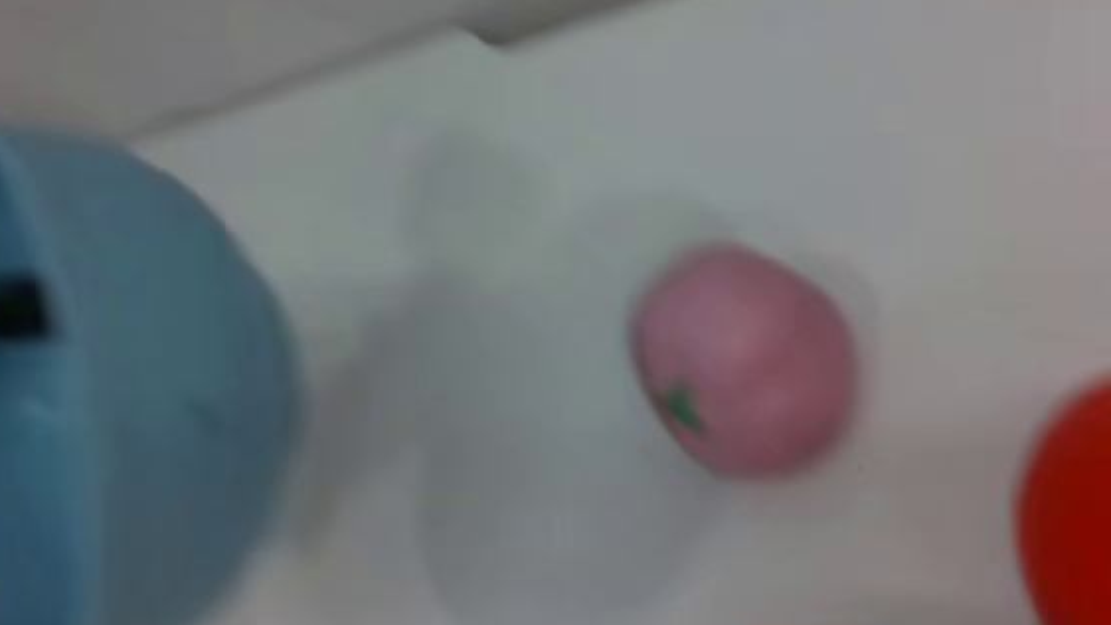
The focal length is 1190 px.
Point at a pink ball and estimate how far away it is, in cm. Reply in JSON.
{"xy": [744, 353], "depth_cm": 30.8}
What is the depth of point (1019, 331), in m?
0.304
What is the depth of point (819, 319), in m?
0.316
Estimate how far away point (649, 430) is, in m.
0.379
